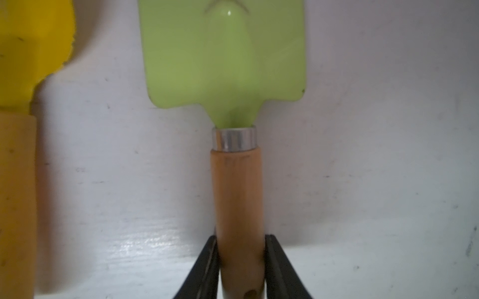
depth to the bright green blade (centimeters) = 6.8
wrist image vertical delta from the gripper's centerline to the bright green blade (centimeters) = up by 9.1
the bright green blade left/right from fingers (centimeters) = left by 0.7
